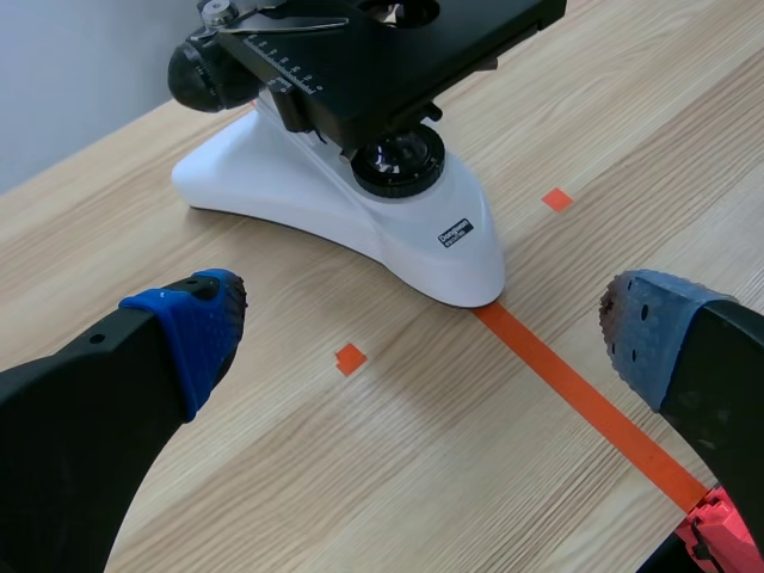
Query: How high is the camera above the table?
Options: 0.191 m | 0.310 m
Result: 0.310 m
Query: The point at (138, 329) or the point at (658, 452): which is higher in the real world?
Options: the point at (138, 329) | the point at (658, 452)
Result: the point at (138, 329)
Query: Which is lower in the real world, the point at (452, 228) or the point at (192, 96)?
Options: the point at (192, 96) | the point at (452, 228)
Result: the point at (452, 228)
